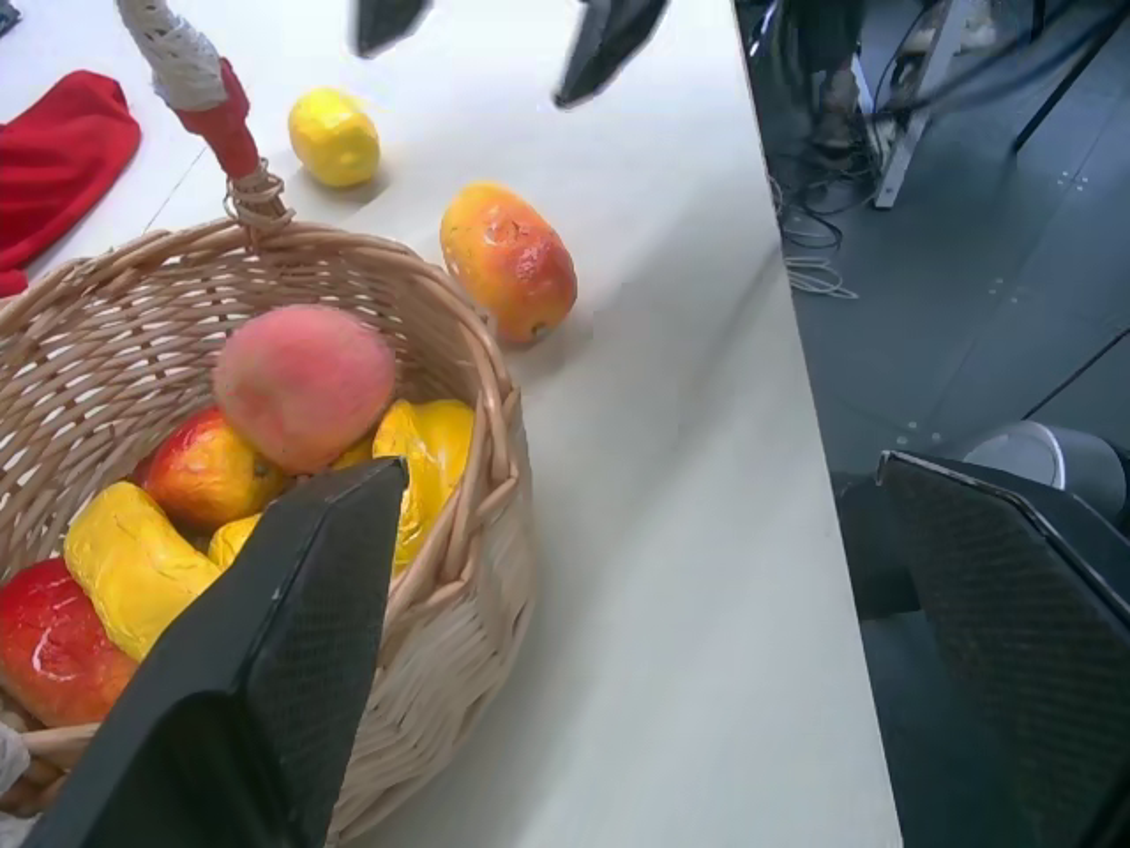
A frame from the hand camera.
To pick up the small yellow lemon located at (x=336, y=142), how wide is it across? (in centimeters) Close to 6.4 cm.
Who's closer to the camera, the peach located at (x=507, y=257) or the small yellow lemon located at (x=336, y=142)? The closer one is the peach.
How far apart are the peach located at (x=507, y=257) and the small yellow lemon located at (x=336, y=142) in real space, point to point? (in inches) 7.1 in or so.
